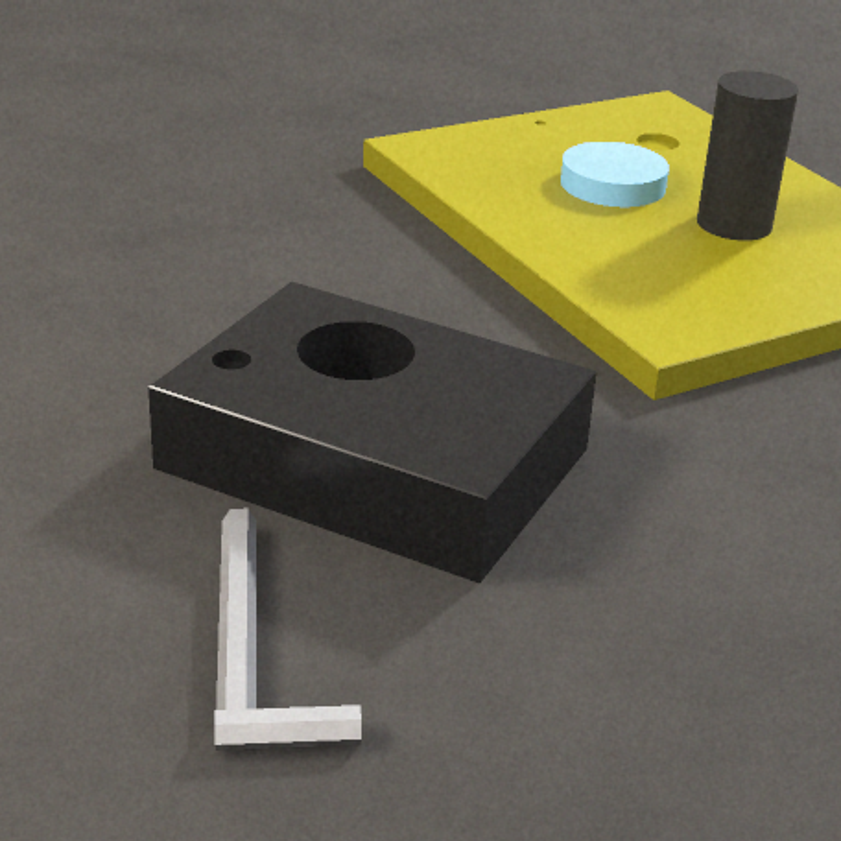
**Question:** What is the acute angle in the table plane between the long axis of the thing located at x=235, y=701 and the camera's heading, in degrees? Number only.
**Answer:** 7

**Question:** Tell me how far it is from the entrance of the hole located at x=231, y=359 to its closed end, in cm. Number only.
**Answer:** 0.4

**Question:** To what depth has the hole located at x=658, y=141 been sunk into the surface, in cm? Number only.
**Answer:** 0.3

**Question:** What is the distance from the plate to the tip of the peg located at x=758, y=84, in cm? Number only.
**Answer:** 5.5

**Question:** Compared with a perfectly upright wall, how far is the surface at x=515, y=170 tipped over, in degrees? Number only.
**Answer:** 90

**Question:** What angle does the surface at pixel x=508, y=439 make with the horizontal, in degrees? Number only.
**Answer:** 0

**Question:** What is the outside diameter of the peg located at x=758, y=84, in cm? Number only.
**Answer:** 2.9

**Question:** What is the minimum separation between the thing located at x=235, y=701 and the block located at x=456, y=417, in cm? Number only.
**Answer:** 1.1

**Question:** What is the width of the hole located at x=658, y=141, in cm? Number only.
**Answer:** 1.8

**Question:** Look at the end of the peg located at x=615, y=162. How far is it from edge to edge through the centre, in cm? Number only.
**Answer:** 4.2

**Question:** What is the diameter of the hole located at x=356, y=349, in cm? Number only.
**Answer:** 3.5

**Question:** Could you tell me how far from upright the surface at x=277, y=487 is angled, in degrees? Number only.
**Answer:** 0

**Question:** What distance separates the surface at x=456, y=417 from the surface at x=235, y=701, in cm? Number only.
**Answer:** 11.0

